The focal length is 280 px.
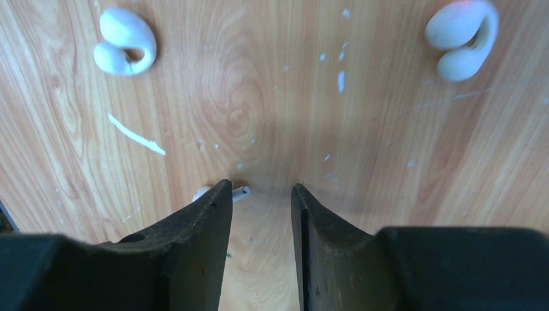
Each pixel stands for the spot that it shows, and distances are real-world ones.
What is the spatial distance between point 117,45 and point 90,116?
51 mm

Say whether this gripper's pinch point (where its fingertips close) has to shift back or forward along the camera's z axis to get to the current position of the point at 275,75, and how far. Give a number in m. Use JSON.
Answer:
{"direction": "back", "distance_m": 0.028}

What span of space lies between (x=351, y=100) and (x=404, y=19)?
0.119ft

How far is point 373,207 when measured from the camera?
0.151 m

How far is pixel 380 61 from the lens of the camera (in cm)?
11.3

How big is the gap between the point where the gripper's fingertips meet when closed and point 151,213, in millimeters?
77

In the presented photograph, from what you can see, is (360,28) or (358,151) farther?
(358,151)

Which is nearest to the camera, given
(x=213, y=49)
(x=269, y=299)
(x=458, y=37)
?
(x=458, y=37)

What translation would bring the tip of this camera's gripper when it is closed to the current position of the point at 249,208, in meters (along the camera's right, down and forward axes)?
(-0.007, 0.014, 0.014)

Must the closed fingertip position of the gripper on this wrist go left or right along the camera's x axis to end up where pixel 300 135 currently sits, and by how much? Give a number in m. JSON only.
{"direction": "right", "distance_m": 0.020}

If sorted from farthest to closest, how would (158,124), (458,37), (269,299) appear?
(269,299)
(158,124)
(458,37)

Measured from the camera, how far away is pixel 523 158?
4.99 inches

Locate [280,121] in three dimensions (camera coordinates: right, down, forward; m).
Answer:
(0.004, -0.015, 0.132)

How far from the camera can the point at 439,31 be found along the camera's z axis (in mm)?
97

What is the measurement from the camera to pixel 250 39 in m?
0.115

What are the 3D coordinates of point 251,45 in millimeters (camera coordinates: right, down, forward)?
(-8, -46, 116)

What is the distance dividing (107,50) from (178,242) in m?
0.092

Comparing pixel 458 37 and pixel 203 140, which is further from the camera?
pixel 203 140

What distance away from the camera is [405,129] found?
0.127 meters

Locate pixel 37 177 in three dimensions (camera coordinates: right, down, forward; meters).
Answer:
(-0.145, 0.014, 0.171)

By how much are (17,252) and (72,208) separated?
0.597 ft

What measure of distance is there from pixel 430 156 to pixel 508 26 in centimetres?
5.8

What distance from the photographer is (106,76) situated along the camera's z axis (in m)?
0.131

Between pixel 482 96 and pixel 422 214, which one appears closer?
pixel 482 96

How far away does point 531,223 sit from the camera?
0.473ft

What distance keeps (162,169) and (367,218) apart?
11.8 centimetres

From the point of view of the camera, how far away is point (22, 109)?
0.146 meters
